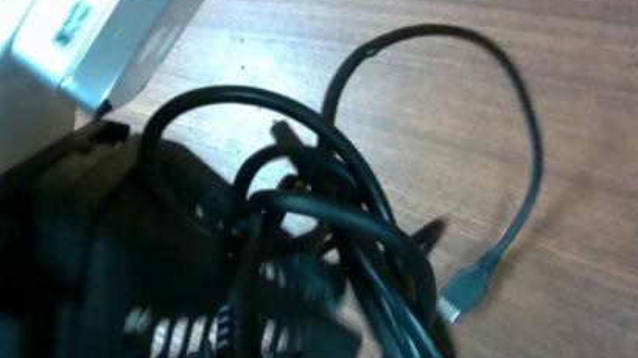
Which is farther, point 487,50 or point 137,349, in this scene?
point 487,50

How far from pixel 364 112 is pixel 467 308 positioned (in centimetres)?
15.7

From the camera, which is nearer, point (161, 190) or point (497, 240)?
point (161, 190)

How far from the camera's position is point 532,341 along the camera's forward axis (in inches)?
12.70

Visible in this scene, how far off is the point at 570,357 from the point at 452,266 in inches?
3.22

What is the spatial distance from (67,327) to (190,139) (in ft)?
1.151

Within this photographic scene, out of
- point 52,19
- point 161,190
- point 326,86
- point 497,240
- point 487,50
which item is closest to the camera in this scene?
point 52,19

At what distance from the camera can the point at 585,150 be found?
33.4 centimetres

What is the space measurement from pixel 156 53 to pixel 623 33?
1.043 feet

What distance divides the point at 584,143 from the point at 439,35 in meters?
0.122

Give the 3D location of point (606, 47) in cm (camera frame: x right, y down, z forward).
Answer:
(17.5, -8.1, 34.2)

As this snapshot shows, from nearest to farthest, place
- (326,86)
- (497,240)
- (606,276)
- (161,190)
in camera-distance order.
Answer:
(161,190)
(606,276)
(497,240)
(326,86)

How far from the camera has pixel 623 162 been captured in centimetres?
32.5

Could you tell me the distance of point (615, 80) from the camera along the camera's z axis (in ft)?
1.103

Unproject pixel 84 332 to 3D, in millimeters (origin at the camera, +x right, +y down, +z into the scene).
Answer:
(-56, 37, 114)

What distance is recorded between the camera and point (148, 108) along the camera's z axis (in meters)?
0.479

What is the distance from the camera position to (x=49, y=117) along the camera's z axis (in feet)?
0.437

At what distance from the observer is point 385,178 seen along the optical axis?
37.7 cm

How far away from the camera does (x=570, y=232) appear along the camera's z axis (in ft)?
1.075

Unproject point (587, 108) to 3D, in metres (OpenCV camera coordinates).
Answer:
(0.163, -0.043, 0.338)

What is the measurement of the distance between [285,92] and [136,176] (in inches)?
11.51

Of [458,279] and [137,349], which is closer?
[137,349]

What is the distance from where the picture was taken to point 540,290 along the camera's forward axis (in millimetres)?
327
